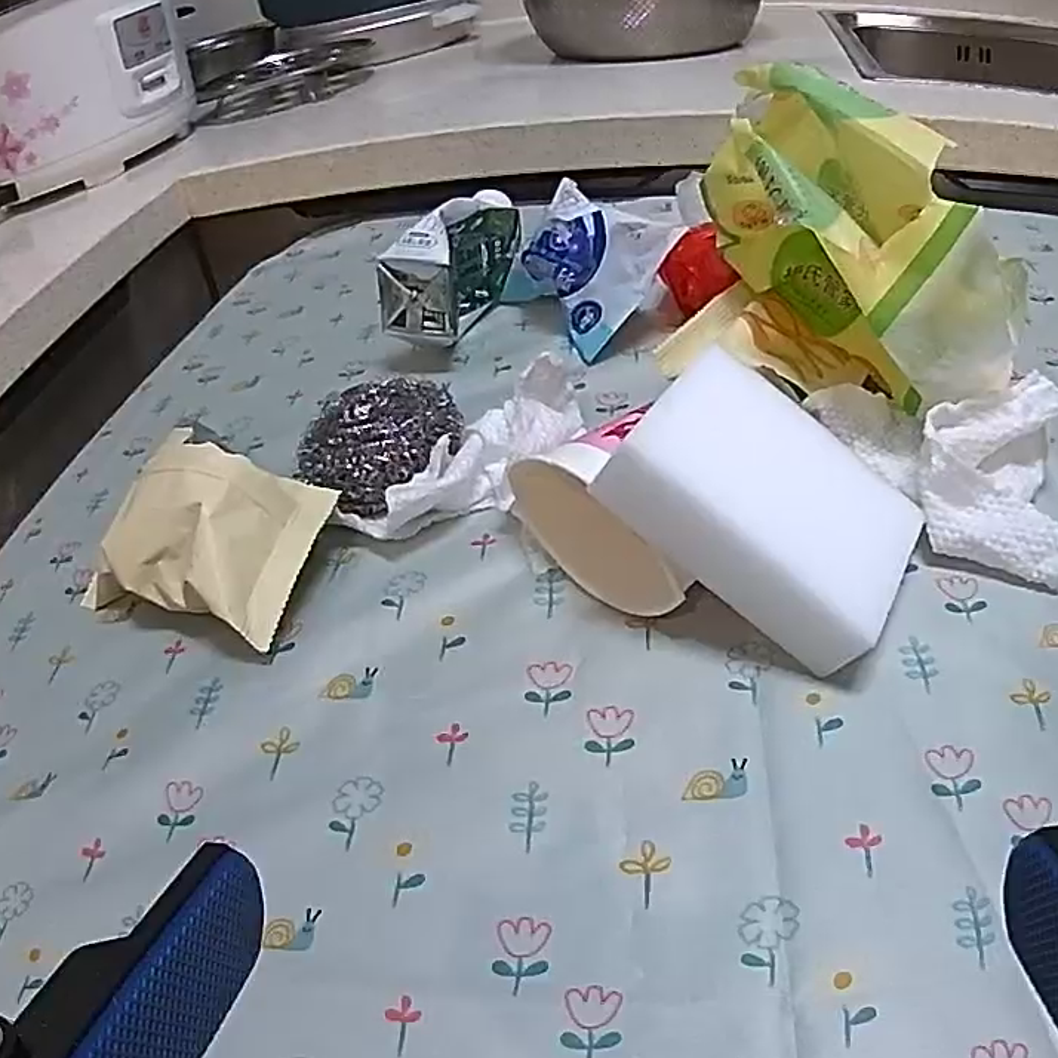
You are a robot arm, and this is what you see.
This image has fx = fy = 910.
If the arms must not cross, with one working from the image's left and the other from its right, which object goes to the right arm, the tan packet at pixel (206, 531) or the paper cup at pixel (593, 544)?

The paper cup

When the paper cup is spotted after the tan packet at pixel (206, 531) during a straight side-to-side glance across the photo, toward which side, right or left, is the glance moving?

Right

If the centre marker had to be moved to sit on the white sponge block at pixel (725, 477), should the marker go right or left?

Right

